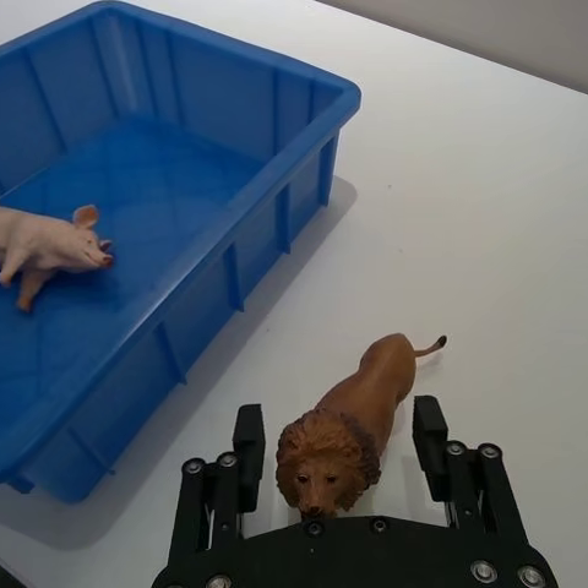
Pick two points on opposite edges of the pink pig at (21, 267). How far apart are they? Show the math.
Physical size ~ 4.6 cm
Endpoints: (19, 307), (25, 211)
Apparent size = sqrt((25 - 19)**2 + (307 - 211)**2) = 96 px
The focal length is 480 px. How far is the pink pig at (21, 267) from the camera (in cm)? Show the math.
Distance = focal length * physical size / apparent size = 480 * 4.6 / 96 = 23.0 cm
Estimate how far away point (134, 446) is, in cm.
19.9
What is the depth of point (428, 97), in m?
0.393
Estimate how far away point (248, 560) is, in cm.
10.3
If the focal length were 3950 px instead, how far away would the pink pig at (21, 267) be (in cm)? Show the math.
Distance = focal length * physical size / apparent size = 3950 * 4.6 / 96 = 189.3 cm
